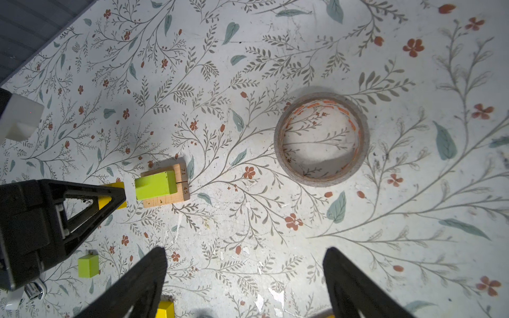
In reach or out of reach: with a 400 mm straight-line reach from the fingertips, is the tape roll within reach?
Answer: Yes.
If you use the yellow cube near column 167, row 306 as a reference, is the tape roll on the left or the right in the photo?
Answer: Right.
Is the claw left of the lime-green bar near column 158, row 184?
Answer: No.
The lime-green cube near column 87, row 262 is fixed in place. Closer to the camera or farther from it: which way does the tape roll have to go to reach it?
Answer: Farther.
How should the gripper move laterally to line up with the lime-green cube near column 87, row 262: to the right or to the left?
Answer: Left.
